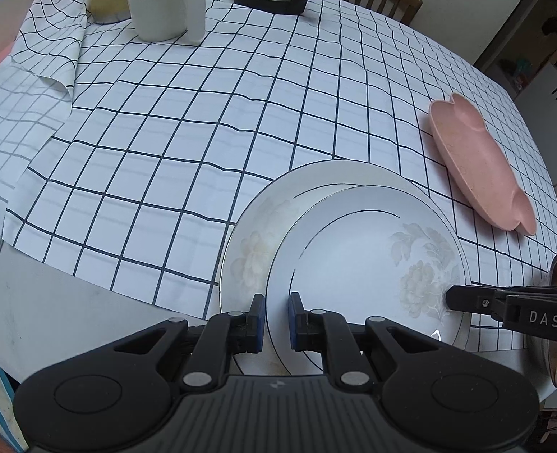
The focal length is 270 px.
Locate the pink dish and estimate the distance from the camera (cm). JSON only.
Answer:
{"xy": [474, 165], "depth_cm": 30.2}

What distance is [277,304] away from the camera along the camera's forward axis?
0.160 m

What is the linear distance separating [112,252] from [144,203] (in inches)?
1.91

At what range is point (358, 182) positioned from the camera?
0.197 m

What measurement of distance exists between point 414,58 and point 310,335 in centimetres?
53.6

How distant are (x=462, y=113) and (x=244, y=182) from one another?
0.361 meters

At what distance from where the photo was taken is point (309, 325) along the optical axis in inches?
4.13

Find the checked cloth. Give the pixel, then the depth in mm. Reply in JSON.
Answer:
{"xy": [172, 140], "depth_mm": 229}

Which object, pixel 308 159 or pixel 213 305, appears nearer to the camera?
pixel 213 305

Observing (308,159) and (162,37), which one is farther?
(162,37)

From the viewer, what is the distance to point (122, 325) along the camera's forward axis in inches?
6.45

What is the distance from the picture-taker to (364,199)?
0.595ft

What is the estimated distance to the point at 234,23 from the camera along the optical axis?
329 millimetres

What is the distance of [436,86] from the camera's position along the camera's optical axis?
1.203 feet

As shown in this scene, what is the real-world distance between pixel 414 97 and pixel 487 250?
0.787 feet

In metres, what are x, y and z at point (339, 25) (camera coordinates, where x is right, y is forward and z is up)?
(0.111, 0.383, 0.368)

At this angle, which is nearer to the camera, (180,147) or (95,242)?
(95,242)

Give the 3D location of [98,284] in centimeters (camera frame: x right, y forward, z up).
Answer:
(-13.9, 17.1, -4.3)

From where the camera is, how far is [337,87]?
301 millimetres
